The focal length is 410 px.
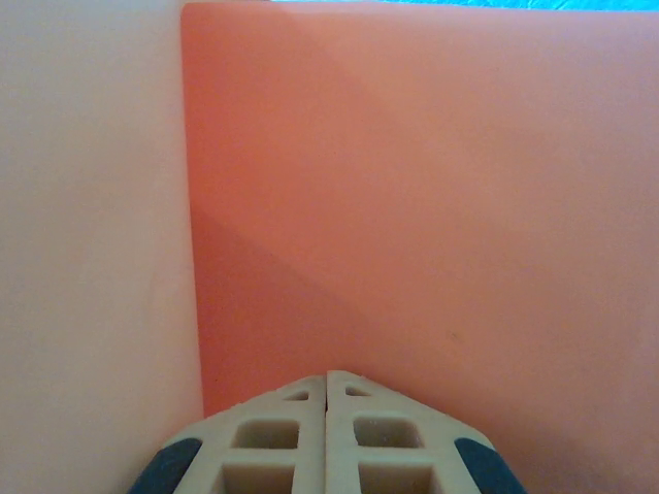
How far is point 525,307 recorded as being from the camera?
0.080m

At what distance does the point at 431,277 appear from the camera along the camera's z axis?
0.084 meters

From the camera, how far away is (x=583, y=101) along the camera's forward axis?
7.1 cm

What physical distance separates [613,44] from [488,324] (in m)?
0.054

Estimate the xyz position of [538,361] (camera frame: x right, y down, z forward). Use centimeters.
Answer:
(4.2, 2.3, 8.1)

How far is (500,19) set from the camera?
72 millimetres

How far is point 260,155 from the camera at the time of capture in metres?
0.085

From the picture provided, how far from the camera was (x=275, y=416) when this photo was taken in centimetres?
7.2

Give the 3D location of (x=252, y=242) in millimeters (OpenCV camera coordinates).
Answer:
(-17, -1, 90)

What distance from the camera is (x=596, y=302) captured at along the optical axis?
7.7 centimetres

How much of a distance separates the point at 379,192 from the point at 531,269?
0.109ft

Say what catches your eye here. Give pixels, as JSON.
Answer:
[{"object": "gift box", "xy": [93, 206]}]

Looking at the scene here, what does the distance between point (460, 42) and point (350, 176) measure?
0.032m

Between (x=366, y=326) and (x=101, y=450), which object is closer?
(x=101, y=450)

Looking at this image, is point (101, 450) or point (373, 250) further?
point (373, 250)

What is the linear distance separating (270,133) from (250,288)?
3.4cm

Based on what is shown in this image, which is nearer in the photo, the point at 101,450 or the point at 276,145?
the point at 101,450

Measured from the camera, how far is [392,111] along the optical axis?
0.258 feet
